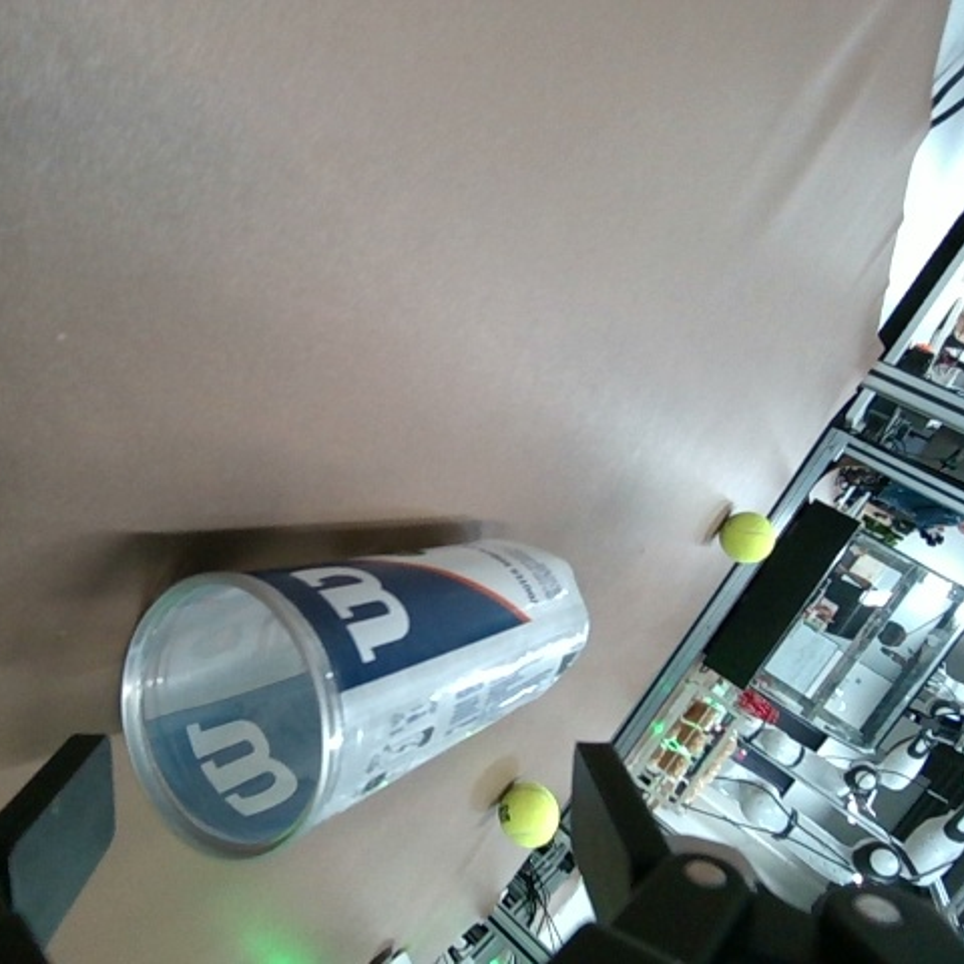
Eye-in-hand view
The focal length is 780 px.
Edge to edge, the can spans 2.7 inches.
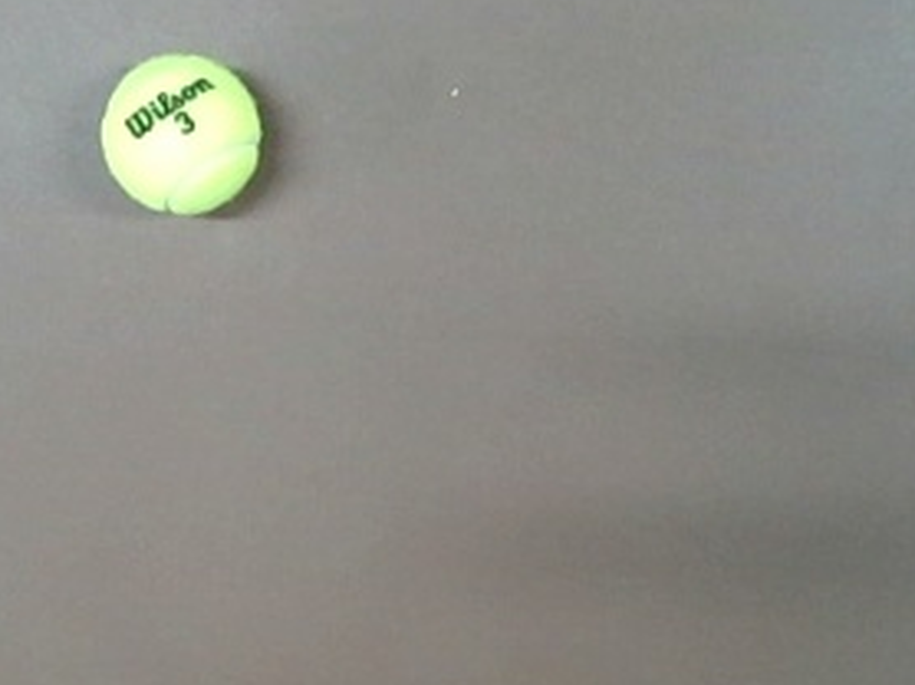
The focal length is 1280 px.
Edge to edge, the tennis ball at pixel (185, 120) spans 2.6 inches.
